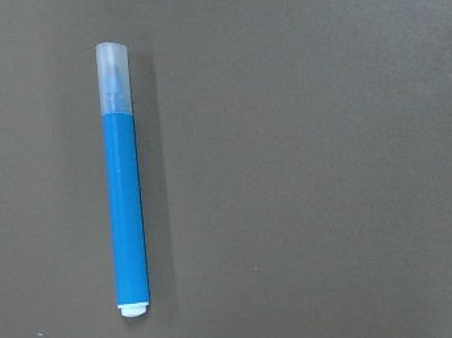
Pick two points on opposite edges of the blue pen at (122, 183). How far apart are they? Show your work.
True size ~ 13.5 cm
Edge pixels: (110, 42), (134, 315)
Apparent size = sqrt((134 - 110)**2 + (315 - 42)**2) = 274 px
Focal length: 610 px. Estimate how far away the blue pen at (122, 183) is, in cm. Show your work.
Depth = focal length * true size / apparent size = 610 * 13.5 / 274 = 30.1 cm
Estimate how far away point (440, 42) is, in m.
0.28
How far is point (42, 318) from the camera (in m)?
0.31
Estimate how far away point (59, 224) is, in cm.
31.1
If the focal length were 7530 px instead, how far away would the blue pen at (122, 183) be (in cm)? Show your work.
Depth = focal length * true size / apparent size = 7530 * 13.5 / 274 = 371.0 cm
